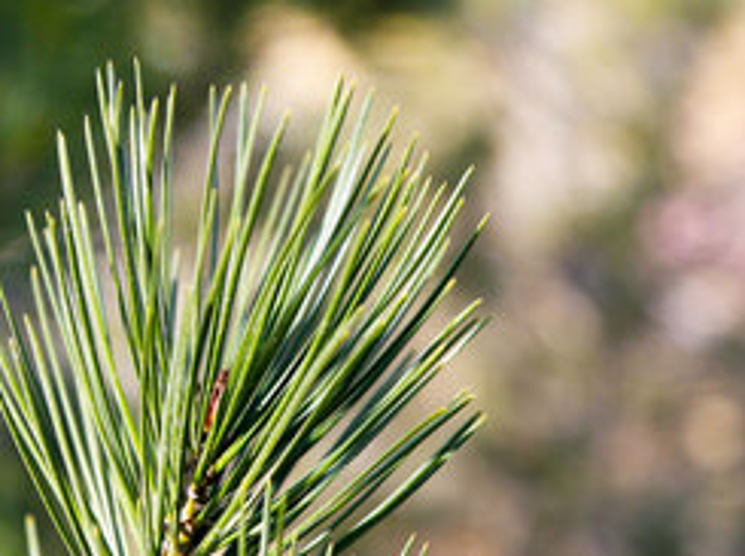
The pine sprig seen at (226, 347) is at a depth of 32.0 centimetres.
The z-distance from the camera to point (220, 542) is 31.4 centimetres.
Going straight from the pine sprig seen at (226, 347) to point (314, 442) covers 2.3 centimetres.
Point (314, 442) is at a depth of 31.3 centimetres.
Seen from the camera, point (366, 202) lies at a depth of 31.4 centimetres.
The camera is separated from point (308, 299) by 31.4 centimetres.
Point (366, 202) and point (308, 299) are 2.0 centimetres apart.
